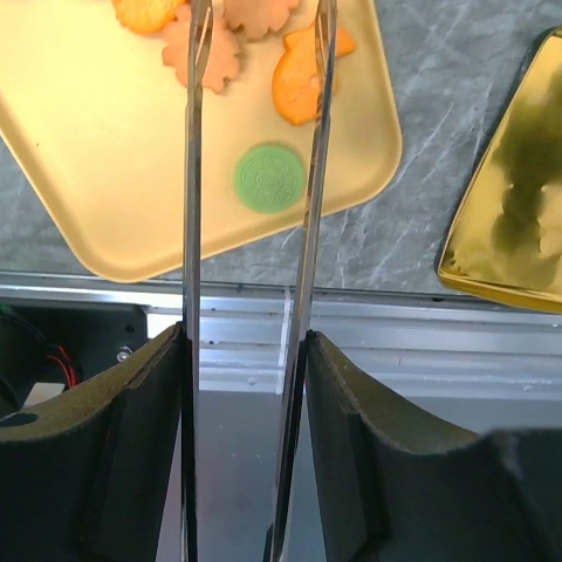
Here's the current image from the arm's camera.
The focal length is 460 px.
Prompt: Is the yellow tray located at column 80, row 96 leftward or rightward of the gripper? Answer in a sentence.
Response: To center on the yellow tray located at column 80, row 96, the arm must translate left.

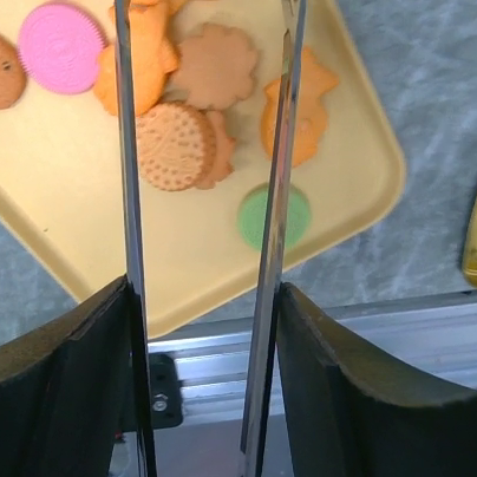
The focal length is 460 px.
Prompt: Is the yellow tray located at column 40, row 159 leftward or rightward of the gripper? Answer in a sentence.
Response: To center on the yellow tray located at column 40, row 159, the arm must translate left.

